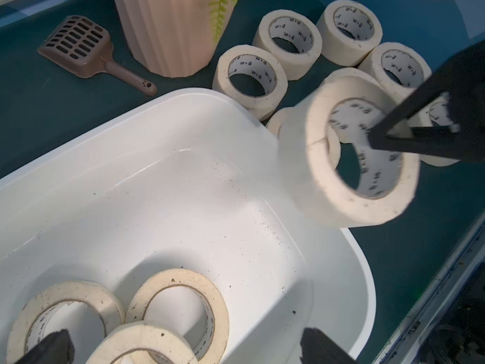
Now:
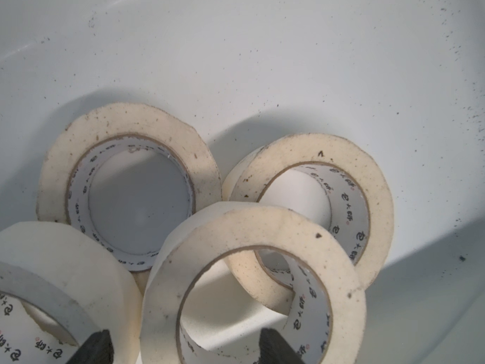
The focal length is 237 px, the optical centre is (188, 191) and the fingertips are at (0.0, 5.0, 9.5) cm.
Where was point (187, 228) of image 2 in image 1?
[94, 351]
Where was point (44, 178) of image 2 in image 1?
[10, 342]
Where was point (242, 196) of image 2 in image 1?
[133, 318]
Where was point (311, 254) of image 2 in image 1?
[161, 346]
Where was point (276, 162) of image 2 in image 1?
[148, 292]
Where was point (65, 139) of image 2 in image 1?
[23, 314]
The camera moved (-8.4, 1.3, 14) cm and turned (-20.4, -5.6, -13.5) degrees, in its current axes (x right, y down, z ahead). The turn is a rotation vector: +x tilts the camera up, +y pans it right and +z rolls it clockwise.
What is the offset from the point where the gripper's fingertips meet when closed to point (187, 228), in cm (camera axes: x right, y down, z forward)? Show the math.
In image 1: (94, 351)
Lens distortion: small
With the camera's turn undone = (94, 351) rotated by (20.4, 5.6, 13.5) degrees = (111, 227)
Shift in x = 111 - 187 = -76 px
Pixels from centre = 111 - 188 = -77 px
Depth = (focal length * move right - pixels from centre * move ahead) / shift = (237 * (-8.4) - (-77) * 14) / (-76) = (-1990.8 - (-1078)) / (-76) = -912.8 / (-76) = 12.0 cm
Right of the camera = (x - centre x) * depth / focal length = (187 - 188) * 12.0 / 237 = -0.1 cm
Down from the camera = (y - centre y) * depth / focal length = (228 - 191) * 12.0 / 237 = 1.9 cm
From the fingertips = (right, down, depth) - fingertips = (-0.1, 1.9, 12.0) - (0.0, 5.0, 9.5) = (-0.1, -3.1, 2.5) cm
Is that point where the fingertips would close? no
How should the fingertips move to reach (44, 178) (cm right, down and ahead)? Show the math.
In image 1: (10, 342)
Lens distortion: small, but non-square pixels can throw off triangulation
Estimated depth: about 14.1 cm
Right of the camera = (x - centre x) * depth / focal length = (44 - 188) * 14.1 / 237 = -8.6 cm
Down from the camera = (y - centre y) * depth / focal length = (178 - 191) * 14.1 / 237 = -0.8 cm
From the fingertips = (right, down, depth) - fingertips = (-8.6, -0.8, 14.1) - (0.0, 5.0, 9.5) = (-8.6, -5.8, 4.6) cm
Is that point where the fingertips would close? no
